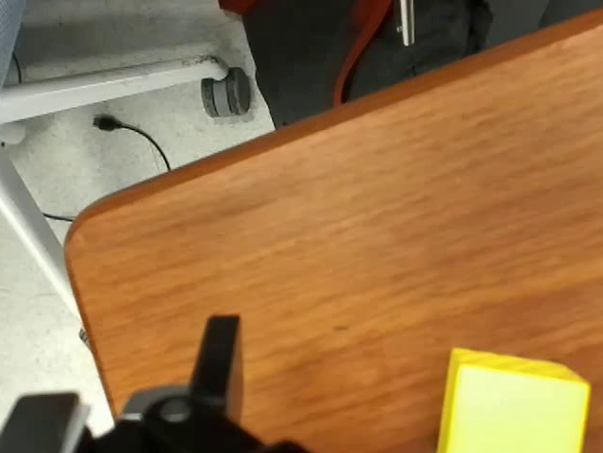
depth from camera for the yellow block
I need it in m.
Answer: I'd estimate 0.155 m.
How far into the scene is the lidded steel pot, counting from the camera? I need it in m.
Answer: There isn't a lidded steel pot in this view.
